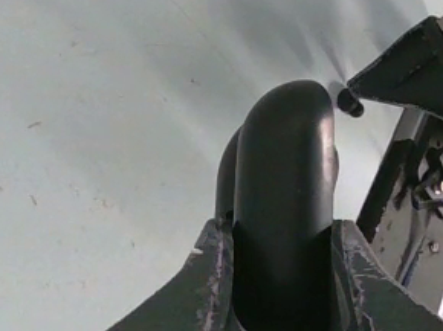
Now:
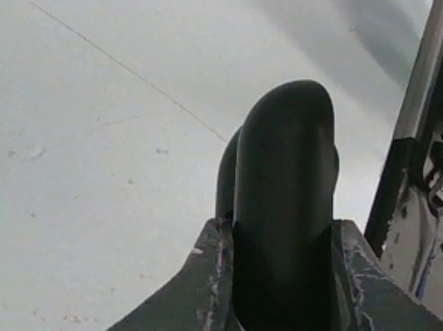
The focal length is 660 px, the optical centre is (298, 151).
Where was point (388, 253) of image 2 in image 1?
[380, 237]
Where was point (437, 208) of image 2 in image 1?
[426, 201]
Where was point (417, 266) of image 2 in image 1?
[406, 256]
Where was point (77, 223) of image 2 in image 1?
[117, 119]
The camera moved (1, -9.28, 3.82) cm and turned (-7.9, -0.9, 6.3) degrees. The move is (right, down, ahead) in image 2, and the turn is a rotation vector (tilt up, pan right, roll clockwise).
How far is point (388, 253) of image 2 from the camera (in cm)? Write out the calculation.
Same point in image 1: (380, 237)
Lens distortion: small
Corrected for the turn = (380, 237) rotated by (7.9, 0.9, -6.3) degrees = (394, 136)
Shift in y = 136 - 253 = -117 px
Pixels from centre = 136 - 151 = -15 px
Depth = (focal length * move down - pixels from centre * move ahead) / shift = (660 * (-9.28) - (-15) * 3.82) / (-117) = (-6124.8 - (-57.3)) / (-117) = -6067.5 / (-117) = 51.9 cm
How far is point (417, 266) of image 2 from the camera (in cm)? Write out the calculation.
Same point in image 1: (406, 256)
Lens distortion: small
Corrected for the turn = (406, 256) rotated by (7.9, 0.9, -6.3) degrees = (421, 152)
Shift in y = 152 - 266 = -114 px
Pixels from centre = 152 - 151 = 1 px
Depth = (focal length * move down - pixels from centre * move ahead) / shift = (660 * (-9.28) - 1 * 3.82) / (-114) = (-6124.8 - 3.82) / (-114) = -6128.62 / (-114) = 53.8 cm
